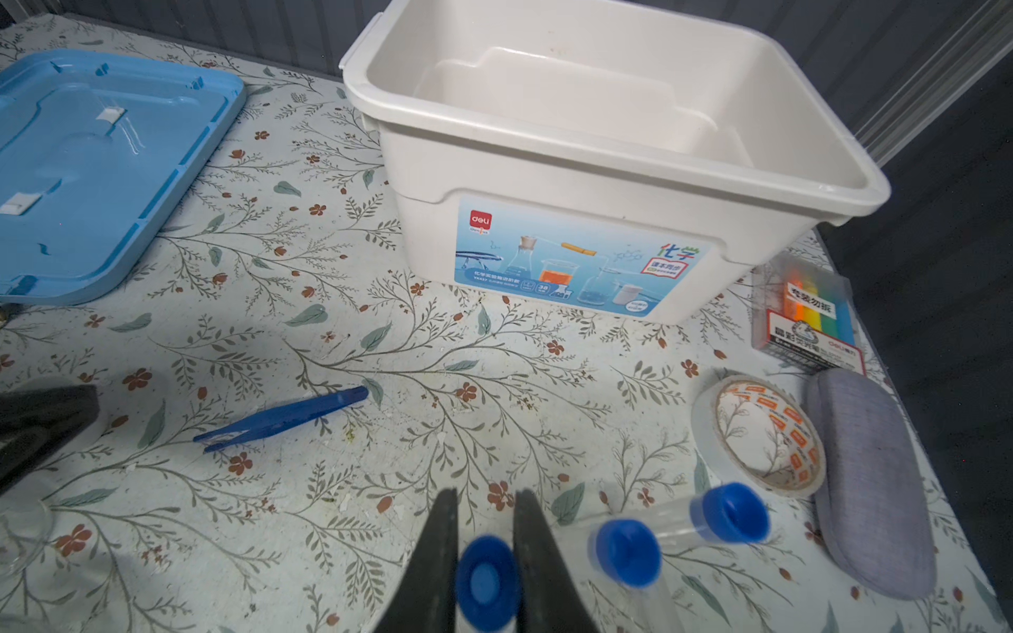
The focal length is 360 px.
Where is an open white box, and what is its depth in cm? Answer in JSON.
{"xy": [603, 180], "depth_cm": 21.4}
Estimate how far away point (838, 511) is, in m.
0.25
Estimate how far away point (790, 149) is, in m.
0.27
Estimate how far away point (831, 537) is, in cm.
24.9
